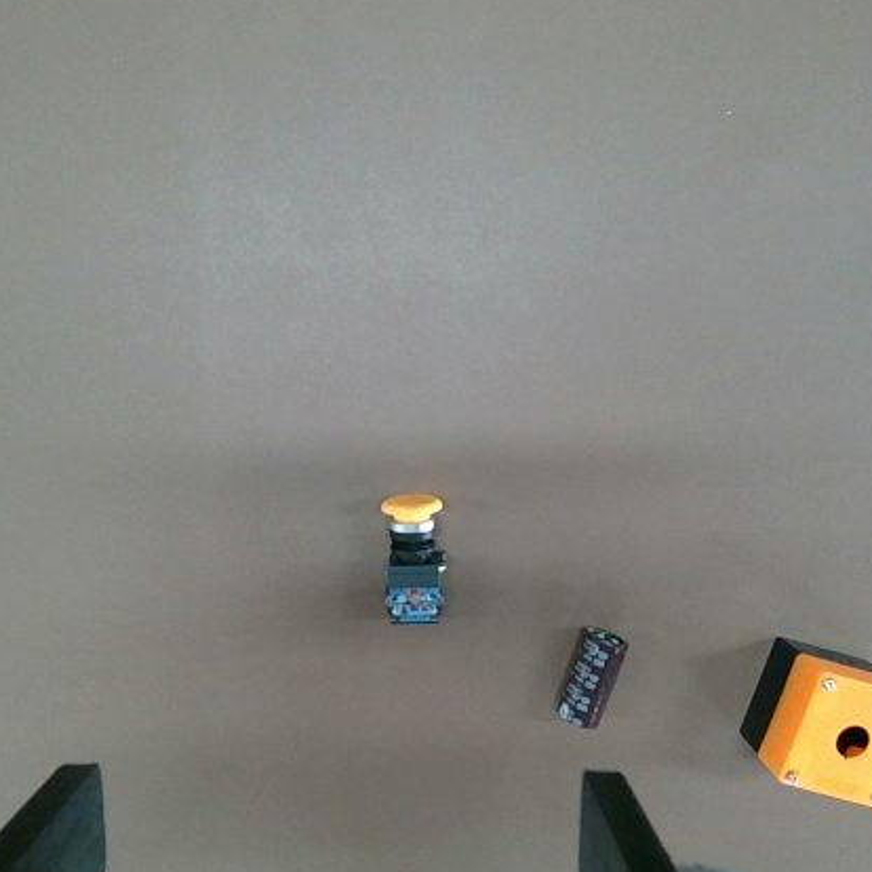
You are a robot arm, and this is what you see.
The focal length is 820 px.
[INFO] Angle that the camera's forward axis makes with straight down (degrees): 7°
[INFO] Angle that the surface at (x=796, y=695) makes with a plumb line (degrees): 1°
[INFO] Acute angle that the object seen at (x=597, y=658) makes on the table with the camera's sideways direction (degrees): 70°
